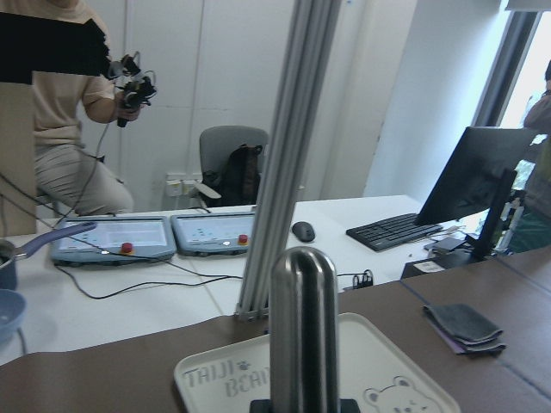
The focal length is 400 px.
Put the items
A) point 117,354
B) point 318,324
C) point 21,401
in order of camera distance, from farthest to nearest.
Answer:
point 117,354 → point 21,401 → point 318,324

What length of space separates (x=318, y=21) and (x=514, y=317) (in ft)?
2.238

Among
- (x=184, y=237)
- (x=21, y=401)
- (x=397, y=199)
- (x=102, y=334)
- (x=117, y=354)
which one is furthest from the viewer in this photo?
(x=397, y=199)

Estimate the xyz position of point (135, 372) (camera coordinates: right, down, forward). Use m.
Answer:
(-0.196, 0.230, 0.559)

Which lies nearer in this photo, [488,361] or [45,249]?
[488,361]

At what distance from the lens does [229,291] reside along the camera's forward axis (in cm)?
88.5

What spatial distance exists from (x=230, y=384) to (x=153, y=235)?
21.47 inches

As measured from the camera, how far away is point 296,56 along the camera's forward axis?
51.2 cm

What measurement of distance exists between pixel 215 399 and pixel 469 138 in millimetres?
838

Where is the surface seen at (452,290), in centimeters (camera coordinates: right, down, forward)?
(37.9, 17.5, 86.0)

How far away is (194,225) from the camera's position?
44.70 inches

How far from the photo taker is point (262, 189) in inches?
23.75

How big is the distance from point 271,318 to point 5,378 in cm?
56.7

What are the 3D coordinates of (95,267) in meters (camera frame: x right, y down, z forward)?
(-0.404, 0.131, 0.899)

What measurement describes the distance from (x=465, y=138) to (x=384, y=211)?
50.5 cm

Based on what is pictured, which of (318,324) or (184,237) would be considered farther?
(184,237)

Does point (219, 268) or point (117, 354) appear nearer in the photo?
point (117, 354)

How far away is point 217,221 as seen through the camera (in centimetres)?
117.9

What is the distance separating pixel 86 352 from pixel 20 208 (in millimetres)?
473

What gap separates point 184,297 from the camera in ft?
2.787

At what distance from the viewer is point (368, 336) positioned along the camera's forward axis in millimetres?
696

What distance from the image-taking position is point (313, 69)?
20.57 inches

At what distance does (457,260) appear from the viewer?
105.4 centimetres
